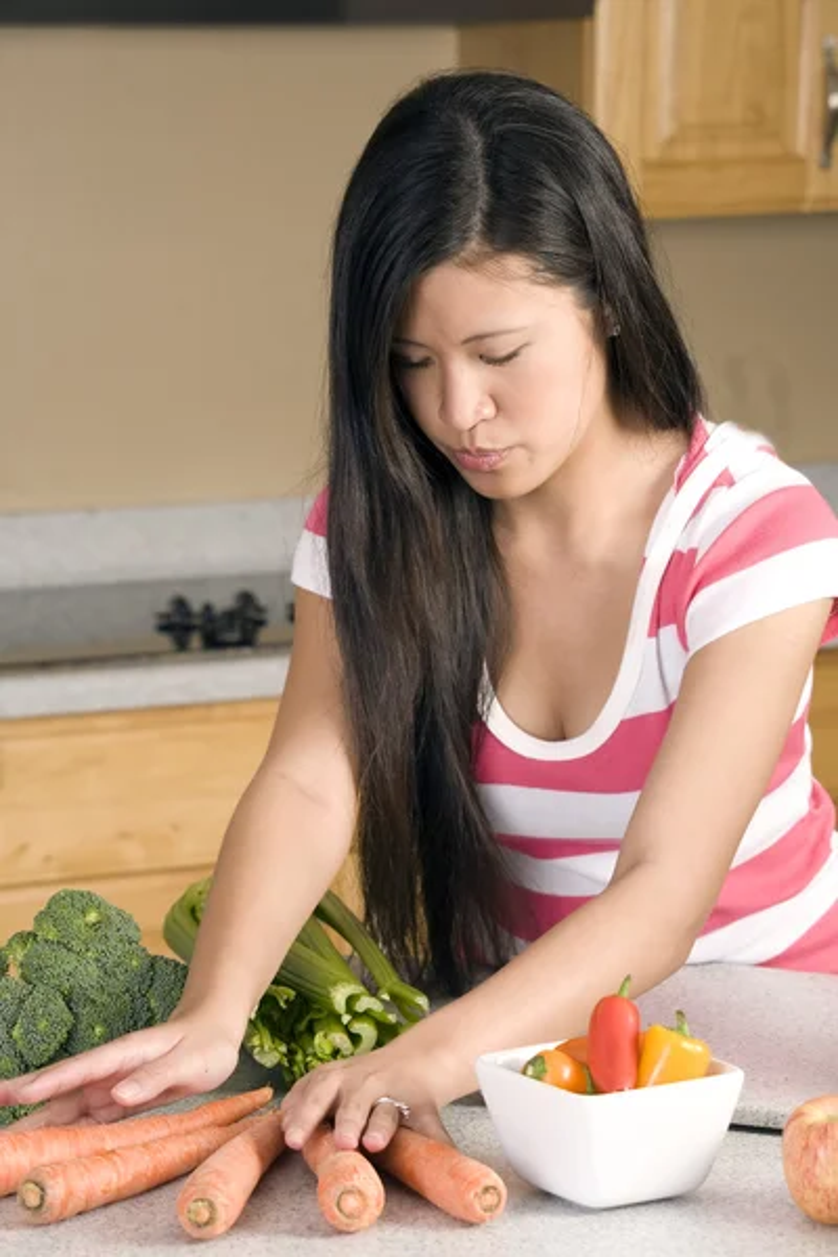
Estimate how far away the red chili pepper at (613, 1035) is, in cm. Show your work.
Edge pixels: (625, 978), (624, 1091)
True size ≈ 6.1 cm
Apparent size = √((625 − 624)² + (1091 − 978)²) = 113 px
Focal length ≈ 3160 px
Depth = focal length × true size / apparent size = 3160 × 6.1 / 113 = 170.6 cm
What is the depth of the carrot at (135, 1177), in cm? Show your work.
Edge pixels: (21, 1188), (253, 1121)
True size ≈ 13.5 cm
Apparent size = √((253 − 21)² + (1188 − 1121)²) = 241 px
Depth = focal length × true size / apparent size = 3160 × 13.5 / 241 = 177.0 cm
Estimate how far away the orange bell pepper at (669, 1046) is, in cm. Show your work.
Edge pixels: (677, 1012), (677, 1083)
True size ≈ 3.9 cm
Apparent size = 1083 − 1012 = 71 px
Depth = focal length × true size / apparent size = 3160 × 3.9 / 71 = 173.6 cm
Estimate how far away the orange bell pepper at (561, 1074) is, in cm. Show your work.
Edge pixels: (523, 1065), (592, 1089)
True size ≈ 4.0 cm
Apparent size = √((592 − 523)² + (1089 − 1065)²) = 73 px
Depth = focal length × true size / apparent size = 3160 × 4.0 / 73 = 173.2 cm
